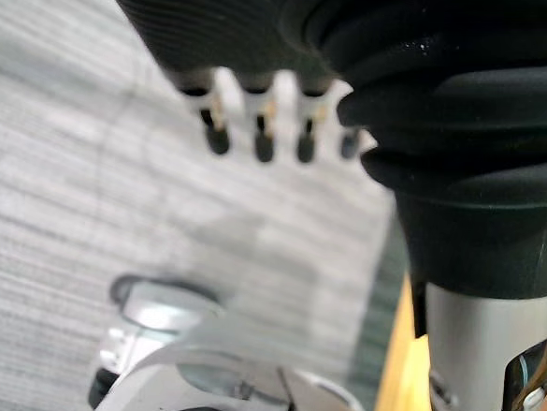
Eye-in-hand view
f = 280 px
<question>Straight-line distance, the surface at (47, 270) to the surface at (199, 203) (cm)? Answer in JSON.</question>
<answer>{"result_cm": 27.9}</answer>
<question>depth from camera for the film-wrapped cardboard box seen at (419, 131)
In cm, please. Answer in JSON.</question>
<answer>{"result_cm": null}</answer>
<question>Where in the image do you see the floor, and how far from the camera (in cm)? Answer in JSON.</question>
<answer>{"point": [58, 217], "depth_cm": 49.7}</answer>
